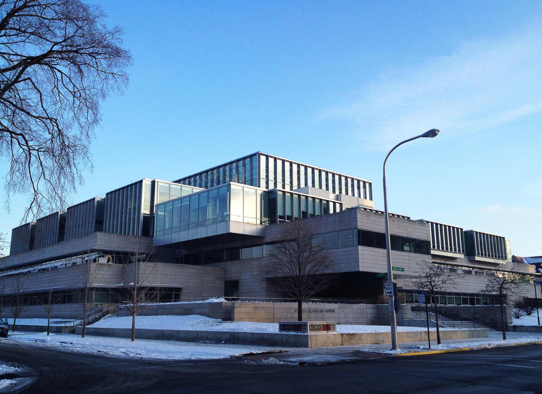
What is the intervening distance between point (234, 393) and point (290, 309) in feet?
92.6

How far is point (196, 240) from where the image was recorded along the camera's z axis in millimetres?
57719

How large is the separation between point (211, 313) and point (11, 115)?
26463mm

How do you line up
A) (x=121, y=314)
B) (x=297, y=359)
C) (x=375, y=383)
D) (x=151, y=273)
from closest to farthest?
(x=375, y=383)
(x=297, y=359)
(x=121, y=314)
(x=151, y=273)

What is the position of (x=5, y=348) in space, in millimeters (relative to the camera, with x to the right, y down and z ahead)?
(-13041, 7424, 23109)

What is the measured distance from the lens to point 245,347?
76.0ft

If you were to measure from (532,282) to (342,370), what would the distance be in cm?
7065

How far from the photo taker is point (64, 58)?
11094 mm

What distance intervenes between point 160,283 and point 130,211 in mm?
17938

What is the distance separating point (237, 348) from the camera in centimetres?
2256

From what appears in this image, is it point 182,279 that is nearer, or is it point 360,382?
point 360,382

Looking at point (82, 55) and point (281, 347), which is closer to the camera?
point (82, 55)

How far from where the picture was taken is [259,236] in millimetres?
54469

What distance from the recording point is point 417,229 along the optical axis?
52312 millimetres

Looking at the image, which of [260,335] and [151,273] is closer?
[260,335]

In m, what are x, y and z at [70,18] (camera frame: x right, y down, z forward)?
(-4.58, -4.08, 10.78)

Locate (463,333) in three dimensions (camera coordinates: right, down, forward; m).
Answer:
(12.90, 9.14, 31.55)

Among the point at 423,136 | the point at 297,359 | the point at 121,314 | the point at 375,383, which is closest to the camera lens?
the point at 375,383

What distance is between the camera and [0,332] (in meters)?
33.0

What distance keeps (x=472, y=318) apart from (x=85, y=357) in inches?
1451

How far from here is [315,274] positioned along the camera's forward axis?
139ft

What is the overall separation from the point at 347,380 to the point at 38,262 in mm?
71591

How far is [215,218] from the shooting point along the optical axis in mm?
53688
